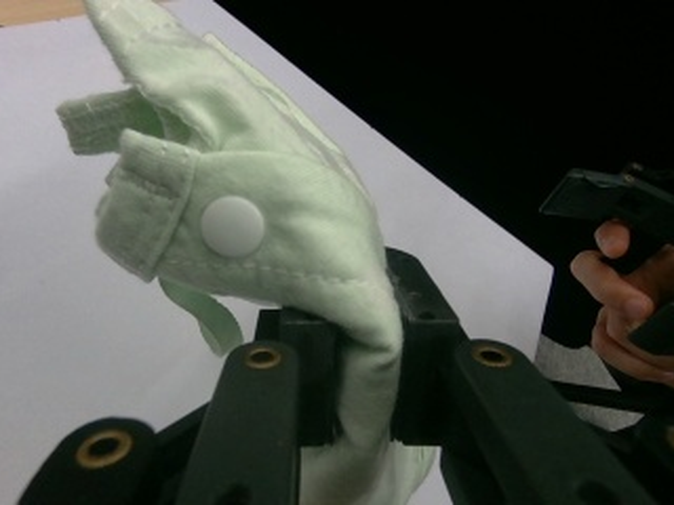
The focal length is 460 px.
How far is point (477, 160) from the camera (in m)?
1.018
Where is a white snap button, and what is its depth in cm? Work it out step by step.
Pixel: (230, 226)
Edges: (201, 226), (264, 226)
Apparent span = 264 - 201 = 63 px
Physical span ≈ 1.1 cm
Distance from the camera = focal length * physical span / apparent span = 460 * 1.1 / 63 = 8.0 cm
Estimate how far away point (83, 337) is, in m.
0.245
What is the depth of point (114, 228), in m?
0.084
